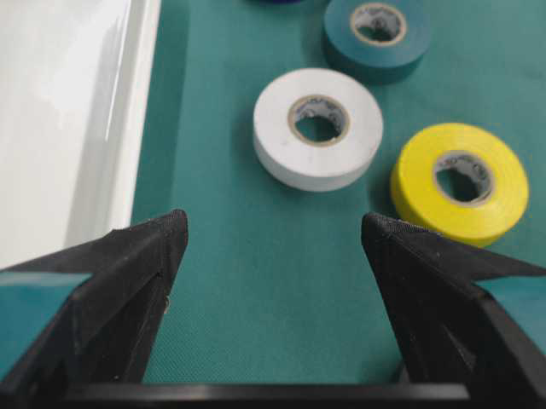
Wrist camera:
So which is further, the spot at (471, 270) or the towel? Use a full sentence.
I can't find the towel in this picture.
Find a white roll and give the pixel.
(317, 128)
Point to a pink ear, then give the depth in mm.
I can't spot any pink ear.
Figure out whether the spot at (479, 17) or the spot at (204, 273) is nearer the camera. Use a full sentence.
Of the spot at (204, 273) and the spot at (479, 17), the lower depth value goes to the spot at (204, 273).
